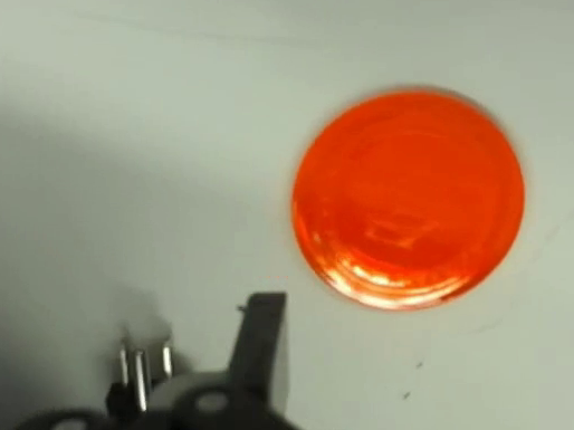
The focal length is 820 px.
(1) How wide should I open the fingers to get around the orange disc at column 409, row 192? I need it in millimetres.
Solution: 66 mm.
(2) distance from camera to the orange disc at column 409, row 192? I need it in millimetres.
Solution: 232 mm.
